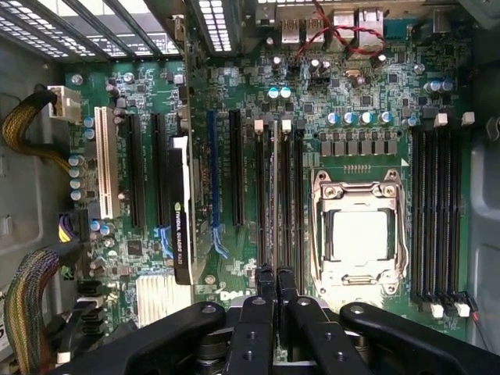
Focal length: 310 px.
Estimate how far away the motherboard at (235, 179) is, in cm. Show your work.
Real size ≈ 31.9 cm
Edges: (71, 179), (469, 179)
Apparent size = 469 − 71 = 398 px
Depth = focal length × real size / apparent size = 310 × 31.9 / 398 = 24.8 cm
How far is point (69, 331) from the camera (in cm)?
22.4
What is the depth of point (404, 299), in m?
0.254
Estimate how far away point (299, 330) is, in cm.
9.5
